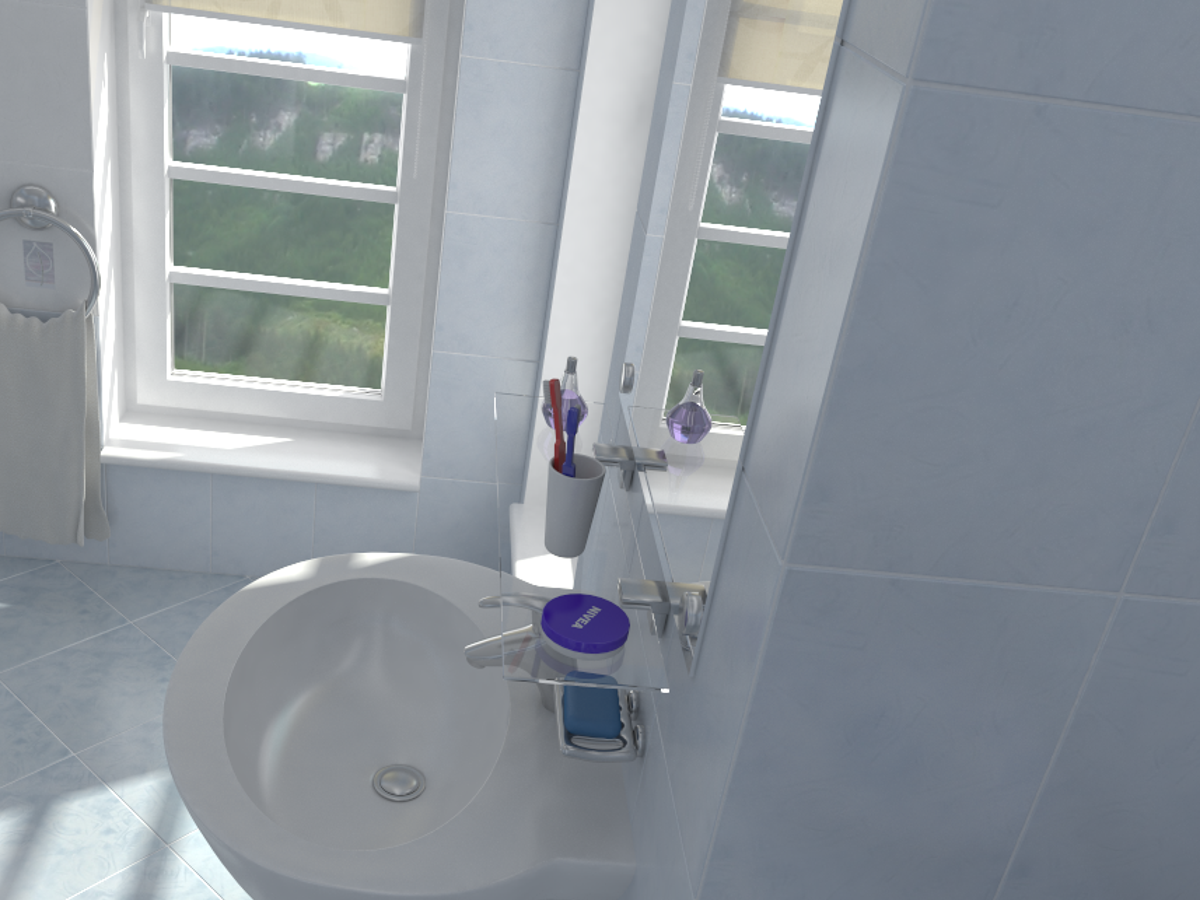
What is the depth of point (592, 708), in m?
1.31
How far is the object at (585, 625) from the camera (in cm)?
116.4
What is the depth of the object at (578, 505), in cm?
128.0
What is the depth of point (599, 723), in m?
1.31
